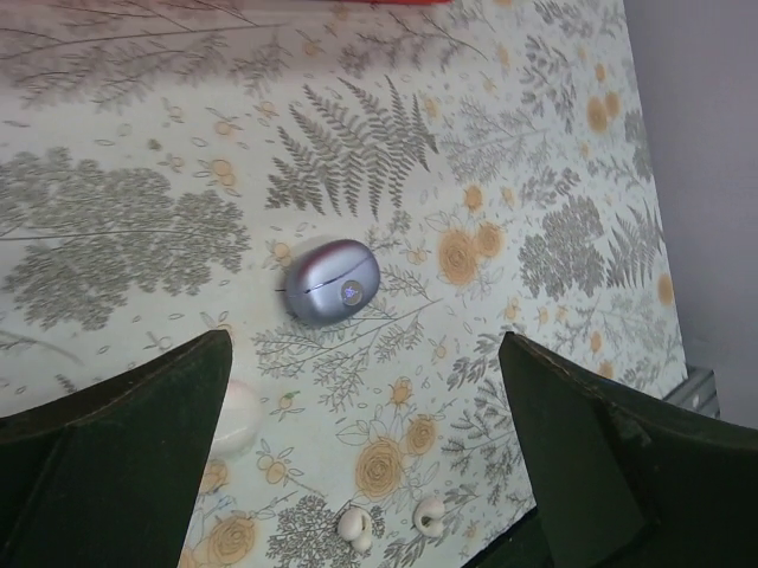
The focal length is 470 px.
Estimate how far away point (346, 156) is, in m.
0.322
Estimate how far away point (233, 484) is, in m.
0.266
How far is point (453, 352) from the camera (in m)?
0.369
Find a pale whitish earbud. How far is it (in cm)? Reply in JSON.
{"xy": [353, 527], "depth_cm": 29.6}
